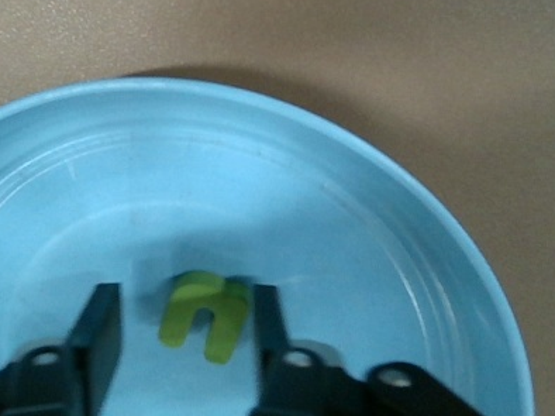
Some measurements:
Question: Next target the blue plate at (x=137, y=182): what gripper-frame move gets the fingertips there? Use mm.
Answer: Left by 14 mm, up by 46 mm and forward by 2 mm.

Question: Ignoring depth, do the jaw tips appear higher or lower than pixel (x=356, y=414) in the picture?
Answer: Higher.

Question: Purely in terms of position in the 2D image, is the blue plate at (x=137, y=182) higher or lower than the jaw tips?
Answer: Higher.

